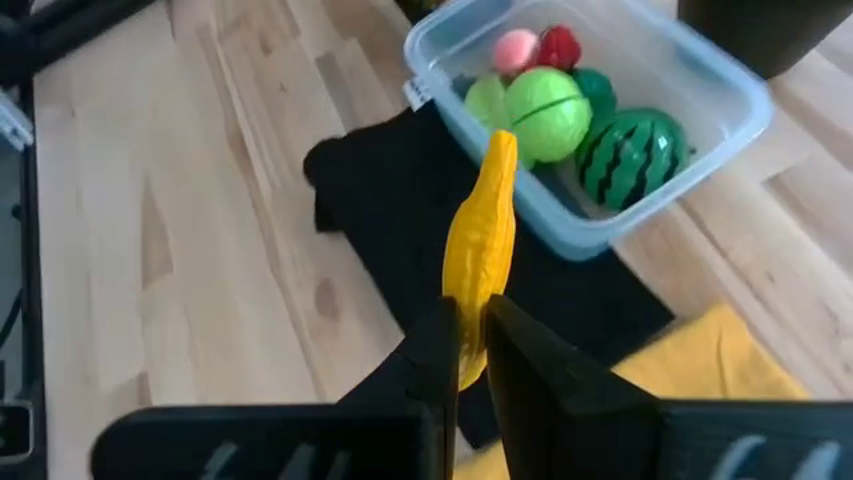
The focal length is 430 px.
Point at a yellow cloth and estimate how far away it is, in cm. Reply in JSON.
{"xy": [707, 362], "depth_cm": 23.6}
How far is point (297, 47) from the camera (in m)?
0.414
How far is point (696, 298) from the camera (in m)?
0.256
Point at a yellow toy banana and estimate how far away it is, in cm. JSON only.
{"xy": [481, 238], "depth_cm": 10.8}
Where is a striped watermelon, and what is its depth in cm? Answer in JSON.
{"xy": [632, 151], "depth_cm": 23.0}
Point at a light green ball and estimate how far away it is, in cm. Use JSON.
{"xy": [549, 108], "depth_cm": 23.0}
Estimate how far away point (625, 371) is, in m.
0.243
